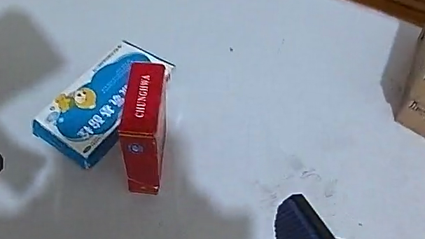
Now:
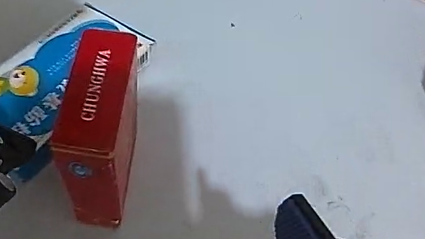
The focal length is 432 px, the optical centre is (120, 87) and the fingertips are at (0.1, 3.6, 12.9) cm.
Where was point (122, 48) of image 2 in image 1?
[157, 72]
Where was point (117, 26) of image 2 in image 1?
[149, 57]
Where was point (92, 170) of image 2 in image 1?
[143, 148]
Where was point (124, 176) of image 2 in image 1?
[160, 158]
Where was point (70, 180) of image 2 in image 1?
[128, 156]
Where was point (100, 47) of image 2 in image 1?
[143, 73]
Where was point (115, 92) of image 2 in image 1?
[155, 98]
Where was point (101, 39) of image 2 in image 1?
[143, 68]
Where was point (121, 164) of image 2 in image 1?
[159, 147]
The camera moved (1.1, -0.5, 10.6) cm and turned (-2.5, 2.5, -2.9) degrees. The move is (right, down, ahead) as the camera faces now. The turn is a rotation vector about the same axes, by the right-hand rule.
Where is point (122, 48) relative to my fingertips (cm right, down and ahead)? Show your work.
In image 1: (157, 72)
Lens distortion: small
Corrected for the turn = (157, 72) rotated by (2.5, -2.5, 2.9) degrees = (139, 55)
Disparity in x = 139 - 122 = 17 px
Pixels from centre = 139 - 120 = 19 px
Depth = (focal length × move right - pixels from centre × move ahead) / disparity = (432 × 1.1 - 19 × 10.6) / 17 = (475.2 - 201.4) / 17 = 273.8 / 17 = 16.1 cm
Right of the camera = (x - centre x) × depth / focal length = (122 - 120) × 16.1 / 432 = 0.1 cm
Down from the camera = (y - centre y) × depth / focal length = (48 - 87) × 16.1 / 432 = -1.5 cm
From the fingertips = (right, down, depth) - fingertips = (0.1, -1.5, 16.1) - (0.1, 3.6, 12.9) = (0.0, -5.1, 3.2) cm
Between the fingers? no
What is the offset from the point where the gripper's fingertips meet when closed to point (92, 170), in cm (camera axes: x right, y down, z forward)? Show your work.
In image 1: (143, 148)
Lens distortion: small
Corrected for the turn = (143, 148) rotated by (2.5, -2.5, 2.9) degrees = (121, 129)
Disparity in y = 129 - 170 = -41 px
Pixels from centre = 129 - 87 = 42 px
Depth = (focal length × move down - pixels from centre × move ahead) / disparity = (432 × (-0.5) - 42 × 10.6) / (-41) = (-216 - 445.2) / (-41) = -661.2 / (-41) = 16.1 cm
Right of the camera = (x - centre x) × depth / focal length = (92 - 120) × 16.1 / 432 = -1.0 cm
Down from the camera = (y - centre y) × depth / focal length = (170 - 87) × 16.1 / 432 = 3.1 cm
From the fingertips = (right, down, depth) - fingertips = (-1.0, 3.1, 16.1) - (0.1, 3.6, 12.9) = (-1.1, -0.5, 3.2) cm
Between the fingers? no
